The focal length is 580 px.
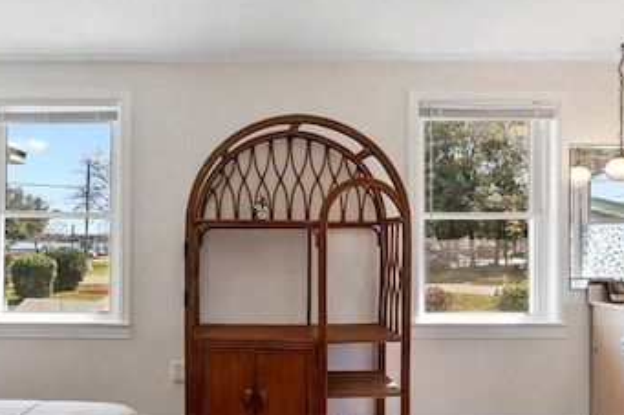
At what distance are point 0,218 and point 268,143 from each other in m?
1.85

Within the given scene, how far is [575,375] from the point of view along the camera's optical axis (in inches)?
153

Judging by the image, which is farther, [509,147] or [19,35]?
[509,147]

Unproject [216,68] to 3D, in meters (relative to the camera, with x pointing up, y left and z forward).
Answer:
(0.90, 0.63, 3.77)

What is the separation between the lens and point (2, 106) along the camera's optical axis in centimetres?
367

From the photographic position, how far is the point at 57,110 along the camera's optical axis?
373cm

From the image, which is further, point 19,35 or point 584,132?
point 584,132

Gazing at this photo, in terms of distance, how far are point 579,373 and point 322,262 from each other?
2.00 meters

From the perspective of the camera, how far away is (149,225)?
12.1ft

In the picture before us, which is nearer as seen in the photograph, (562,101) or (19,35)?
(19,35)

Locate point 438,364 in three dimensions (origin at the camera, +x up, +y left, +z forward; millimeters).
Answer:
(-1041, -821, 3824)

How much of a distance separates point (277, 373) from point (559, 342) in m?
1.94

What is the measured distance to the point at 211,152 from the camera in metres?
3.71

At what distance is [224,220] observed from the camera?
3.43 m

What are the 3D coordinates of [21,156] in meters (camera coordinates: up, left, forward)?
(0.34, 1.96, 3.75)

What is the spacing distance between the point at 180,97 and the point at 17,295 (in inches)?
67.4

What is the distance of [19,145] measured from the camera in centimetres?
374

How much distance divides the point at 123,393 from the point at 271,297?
115 cm

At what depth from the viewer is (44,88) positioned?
3.70 meters

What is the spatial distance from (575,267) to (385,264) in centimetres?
129

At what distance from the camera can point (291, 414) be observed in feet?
10.5
